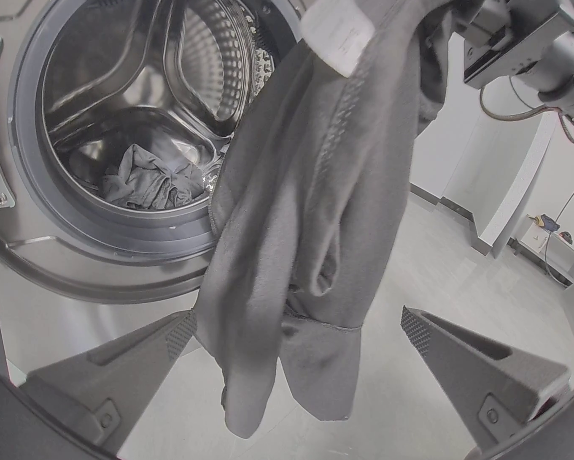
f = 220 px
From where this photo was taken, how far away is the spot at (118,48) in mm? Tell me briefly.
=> From the viewpoint of this photo, the spot at (118,48) is 246 millimetres away.
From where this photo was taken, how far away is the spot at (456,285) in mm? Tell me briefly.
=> From the viewpoint of this photo, the spot at (456,285) is 928 millimetres away.
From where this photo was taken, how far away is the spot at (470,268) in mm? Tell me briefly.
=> From the viewpoint of this photo, the spot at (470,268) is 1111 millimetres away.
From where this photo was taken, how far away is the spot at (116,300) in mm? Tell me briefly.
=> From the viewpoint of this photo, the spot at (116,300) is 222 millimetres away.
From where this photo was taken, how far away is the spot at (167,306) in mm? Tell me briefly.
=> From the viewpoint of this photo, the spot at (167,306) is 290 millimetres away.
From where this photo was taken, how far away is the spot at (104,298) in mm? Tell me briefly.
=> From the viewpoint of this photo, the spot at (104,298) is 208 millimetres away.
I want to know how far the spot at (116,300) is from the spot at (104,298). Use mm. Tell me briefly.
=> The spot at (104,298) lies at a distance from the spot at (116,300) of about 16 millimetres.
